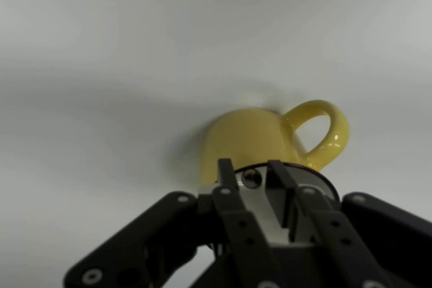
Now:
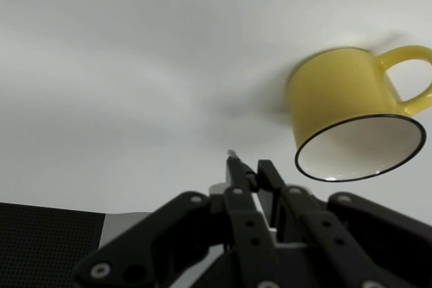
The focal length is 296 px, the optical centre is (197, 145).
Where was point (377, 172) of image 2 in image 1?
hidden
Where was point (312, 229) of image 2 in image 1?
on the gripper
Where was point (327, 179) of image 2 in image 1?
hidden
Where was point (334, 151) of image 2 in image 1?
hidden
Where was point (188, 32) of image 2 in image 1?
[89, 89]
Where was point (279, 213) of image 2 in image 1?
on the gripper
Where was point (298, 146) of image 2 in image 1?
hidden
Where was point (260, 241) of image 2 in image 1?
on the gripper
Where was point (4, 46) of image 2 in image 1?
out of view
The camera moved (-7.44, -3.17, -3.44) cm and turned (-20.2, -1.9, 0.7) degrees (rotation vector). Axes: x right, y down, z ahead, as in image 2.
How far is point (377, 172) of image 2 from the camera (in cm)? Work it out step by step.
Match in image 1: hidden, so can't triangulate
Depth by eye ~ 26.8 cm
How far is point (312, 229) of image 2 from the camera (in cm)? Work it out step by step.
Match in image 1: it moves with the camera, so can't triangulate
Depth by eye ~ 9.5 cm
